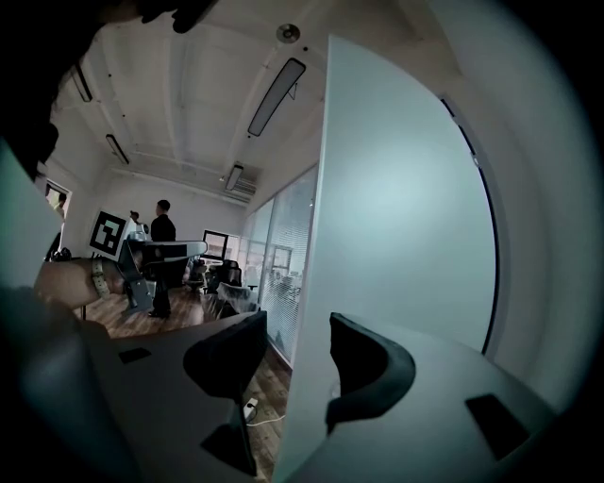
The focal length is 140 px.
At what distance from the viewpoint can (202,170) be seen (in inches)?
134.70

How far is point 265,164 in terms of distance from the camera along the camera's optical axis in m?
3.611

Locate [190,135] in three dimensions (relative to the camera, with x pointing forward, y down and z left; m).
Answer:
(2.321, -2.515, 2.552)

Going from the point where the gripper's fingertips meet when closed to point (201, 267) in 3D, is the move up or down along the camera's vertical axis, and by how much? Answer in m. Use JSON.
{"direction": "down", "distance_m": 0.619}

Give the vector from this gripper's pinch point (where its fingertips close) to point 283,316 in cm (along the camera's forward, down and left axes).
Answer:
(159.7, 87.7, 21.0)

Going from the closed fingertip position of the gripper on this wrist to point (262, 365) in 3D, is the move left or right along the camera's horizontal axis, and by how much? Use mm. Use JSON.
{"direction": "left", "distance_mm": 412}

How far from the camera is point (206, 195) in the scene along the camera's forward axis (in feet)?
13.151

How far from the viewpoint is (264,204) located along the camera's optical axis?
9.976 ft

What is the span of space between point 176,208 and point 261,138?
335.5 cm

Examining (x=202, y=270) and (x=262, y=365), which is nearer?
(x=262, y=365)

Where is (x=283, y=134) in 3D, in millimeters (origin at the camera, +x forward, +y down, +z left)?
(2592, -2336, 362)

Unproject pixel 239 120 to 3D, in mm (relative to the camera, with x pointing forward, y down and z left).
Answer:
(2064, -2332, 1154)

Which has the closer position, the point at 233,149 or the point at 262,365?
the point at 262,365

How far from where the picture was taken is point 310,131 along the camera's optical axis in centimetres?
191.3

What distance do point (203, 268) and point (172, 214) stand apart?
6.559 ft

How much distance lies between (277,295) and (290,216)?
1.110m

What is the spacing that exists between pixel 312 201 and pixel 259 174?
3301mm

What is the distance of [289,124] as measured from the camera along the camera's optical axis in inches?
92.25

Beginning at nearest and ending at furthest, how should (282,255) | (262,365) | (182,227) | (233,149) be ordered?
1. (262,365)
2. (282,255)
3. (233,149)
4. (182,227)

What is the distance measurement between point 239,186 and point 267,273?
314.4cm

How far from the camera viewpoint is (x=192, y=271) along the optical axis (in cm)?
342.0

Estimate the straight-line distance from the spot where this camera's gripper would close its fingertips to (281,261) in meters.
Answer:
1.867

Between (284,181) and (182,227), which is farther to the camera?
(182,227)

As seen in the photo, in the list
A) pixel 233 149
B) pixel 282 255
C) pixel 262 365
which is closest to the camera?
pixel 262 365

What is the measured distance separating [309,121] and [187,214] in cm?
425.8

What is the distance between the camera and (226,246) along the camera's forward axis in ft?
14.967

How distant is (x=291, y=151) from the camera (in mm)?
2366
